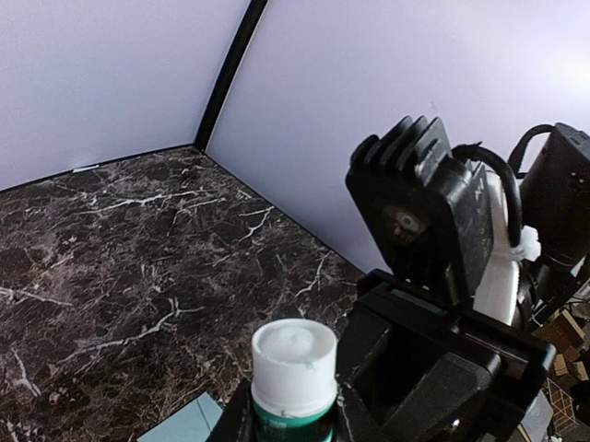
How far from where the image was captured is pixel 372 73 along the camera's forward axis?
626mm

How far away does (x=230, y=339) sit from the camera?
1.408 feet

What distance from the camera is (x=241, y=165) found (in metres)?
0.873

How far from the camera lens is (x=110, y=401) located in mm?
280

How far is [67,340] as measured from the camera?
1.009ft

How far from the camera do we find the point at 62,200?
46.9cm

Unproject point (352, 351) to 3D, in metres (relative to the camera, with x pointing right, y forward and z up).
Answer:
(0.026, 0.117, -0.051)

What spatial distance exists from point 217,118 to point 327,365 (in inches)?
34.98

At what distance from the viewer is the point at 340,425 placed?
67 millimetres

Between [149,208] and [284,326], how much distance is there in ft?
1.821

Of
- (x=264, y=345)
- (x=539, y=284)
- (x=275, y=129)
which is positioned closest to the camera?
(x=264, y=345)

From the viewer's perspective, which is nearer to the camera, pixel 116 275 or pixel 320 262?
pixel 116 275

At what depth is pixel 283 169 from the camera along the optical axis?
2.665ft

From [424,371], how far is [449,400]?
29mm

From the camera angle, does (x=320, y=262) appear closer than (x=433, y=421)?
No

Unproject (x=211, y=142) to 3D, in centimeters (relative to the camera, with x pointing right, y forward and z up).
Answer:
(-22.4, 90.2, 23.8)

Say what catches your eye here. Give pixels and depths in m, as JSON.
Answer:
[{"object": "glue stick", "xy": [293, 372], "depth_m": 0.067}]

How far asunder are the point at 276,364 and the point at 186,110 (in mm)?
822
